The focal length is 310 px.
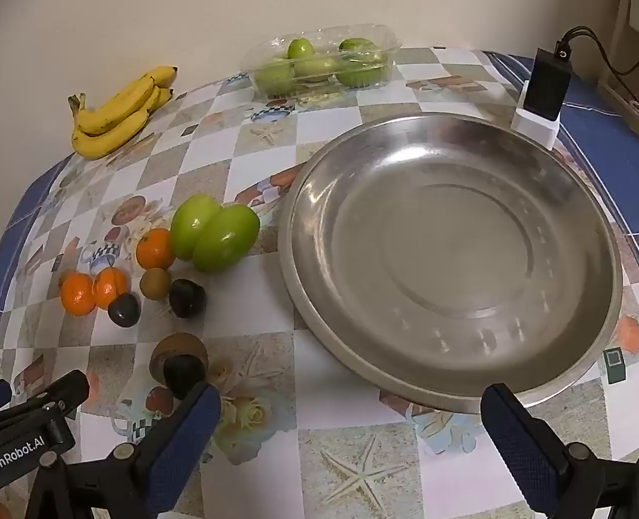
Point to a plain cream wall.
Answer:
(99,12)

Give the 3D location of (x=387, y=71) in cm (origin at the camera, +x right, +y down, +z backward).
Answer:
(7.5, -23.1, -31.8)

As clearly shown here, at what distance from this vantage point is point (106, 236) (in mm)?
288

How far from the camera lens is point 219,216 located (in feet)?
0.693

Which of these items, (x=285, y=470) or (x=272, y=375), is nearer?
(x=285, y=470)

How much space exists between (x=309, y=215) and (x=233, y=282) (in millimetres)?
74

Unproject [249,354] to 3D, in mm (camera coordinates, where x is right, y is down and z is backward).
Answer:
(-46, 60, -188)

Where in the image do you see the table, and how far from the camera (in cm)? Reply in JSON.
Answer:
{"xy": [365, 470], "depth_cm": 13.8}

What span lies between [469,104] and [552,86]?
10.9cm

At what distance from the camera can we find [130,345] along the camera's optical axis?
209mm

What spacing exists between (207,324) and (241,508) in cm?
12.6

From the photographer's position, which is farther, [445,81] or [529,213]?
[445,81]

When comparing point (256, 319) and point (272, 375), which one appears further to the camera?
point (256, 319)

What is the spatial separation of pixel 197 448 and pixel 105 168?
0.476 metres

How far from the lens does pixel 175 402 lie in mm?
177

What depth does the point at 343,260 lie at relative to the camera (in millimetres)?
207

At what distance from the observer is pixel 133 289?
9.40 inches

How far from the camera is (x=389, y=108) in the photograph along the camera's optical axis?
30.3 cm

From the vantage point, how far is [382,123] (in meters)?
0.237
